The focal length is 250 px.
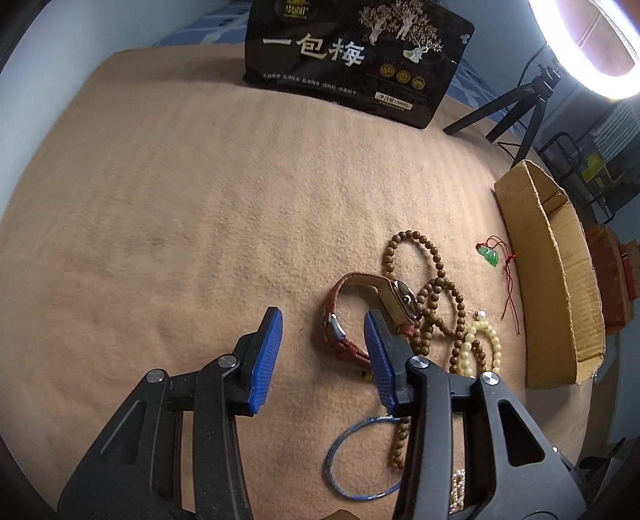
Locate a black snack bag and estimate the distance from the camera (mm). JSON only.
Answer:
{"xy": [352, 60], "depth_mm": 208}

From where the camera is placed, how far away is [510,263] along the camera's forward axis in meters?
0.216

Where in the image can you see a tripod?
(516, 108)

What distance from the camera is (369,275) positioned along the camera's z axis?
0.505 ft

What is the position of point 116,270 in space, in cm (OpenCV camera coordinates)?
(-14.2, 1.2, 12.8)

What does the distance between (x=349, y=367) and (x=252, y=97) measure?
0.269 m

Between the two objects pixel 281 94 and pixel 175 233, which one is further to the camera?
pixel 281 94

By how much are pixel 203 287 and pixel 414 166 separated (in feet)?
0.734

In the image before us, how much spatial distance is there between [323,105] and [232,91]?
105 millimetres

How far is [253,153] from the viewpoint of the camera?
0.627 ft

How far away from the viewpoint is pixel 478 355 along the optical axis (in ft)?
0.538

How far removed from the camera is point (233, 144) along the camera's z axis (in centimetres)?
19.0

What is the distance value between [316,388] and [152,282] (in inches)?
4.90

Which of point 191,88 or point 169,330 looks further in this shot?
point 191,88

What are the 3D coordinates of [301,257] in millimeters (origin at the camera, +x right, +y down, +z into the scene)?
(-13, 3, 165)

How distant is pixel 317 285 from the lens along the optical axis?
0.524ft

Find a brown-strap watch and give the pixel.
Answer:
(360, 312)

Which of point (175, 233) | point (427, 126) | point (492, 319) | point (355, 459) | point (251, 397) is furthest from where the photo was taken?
point (427, 126)

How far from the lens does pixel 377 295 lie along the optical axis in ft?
0.546

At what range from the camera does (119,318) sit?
11.7cm
